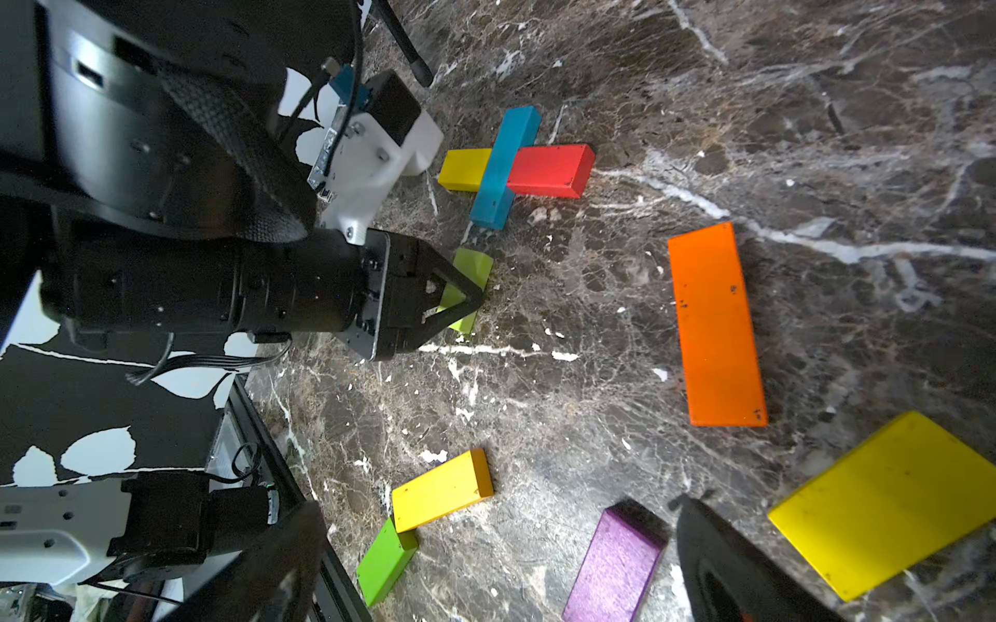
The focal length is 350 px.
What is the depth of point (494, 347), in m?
0.263
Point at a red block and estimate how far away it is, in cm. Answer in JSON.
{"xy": [551, 171], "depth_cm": 24.3}
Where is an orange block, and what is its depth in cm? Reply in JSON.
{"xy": [710, 292], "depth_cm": 16.6}
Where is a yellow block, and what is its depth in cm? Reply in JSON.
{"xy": [454, 484], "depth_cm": 24.0}
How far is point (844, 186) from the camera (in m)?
0.155
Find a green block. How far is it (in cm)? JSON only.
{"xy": [392, 549], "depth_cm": 26.6}
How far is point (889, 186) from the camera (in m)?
0.145
